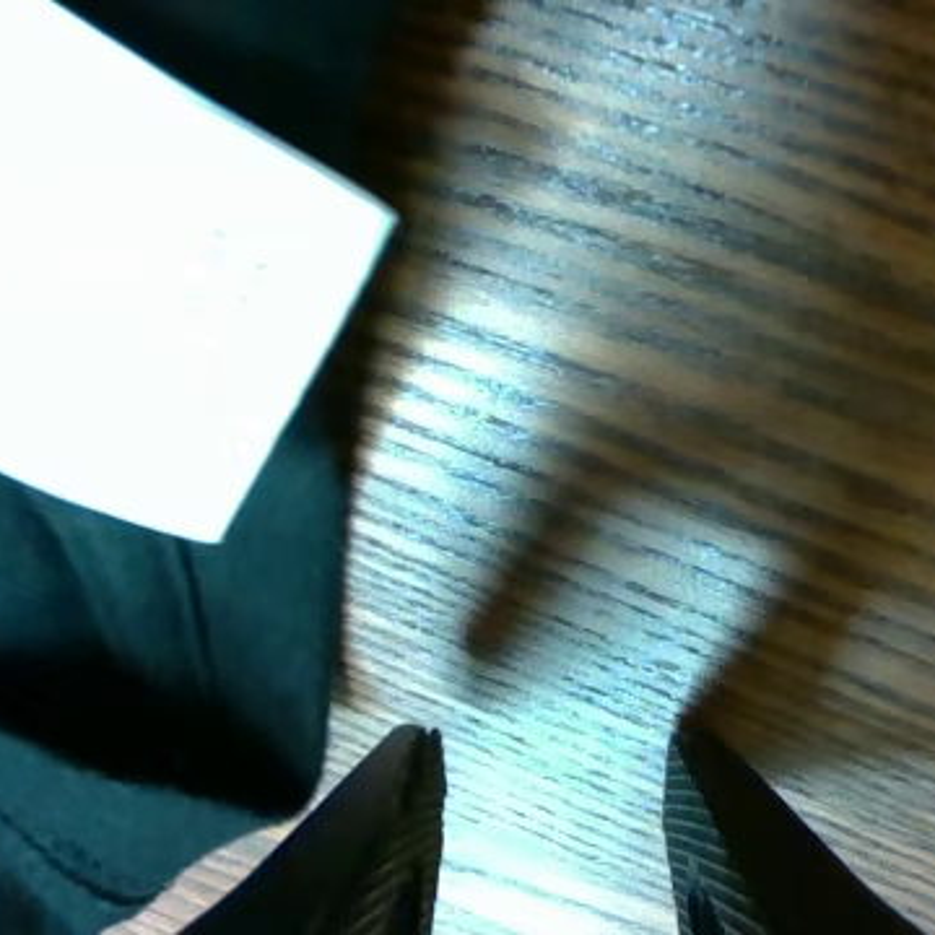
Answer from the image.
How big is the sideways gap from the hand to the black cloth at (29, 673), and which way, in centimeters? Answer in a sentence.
To be in line with the black cloth at (29, 673), the fingertips should slide 7.3 centimeters to the left.
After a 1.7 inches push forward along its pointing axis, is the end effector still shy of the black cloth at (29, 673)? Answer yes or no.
no
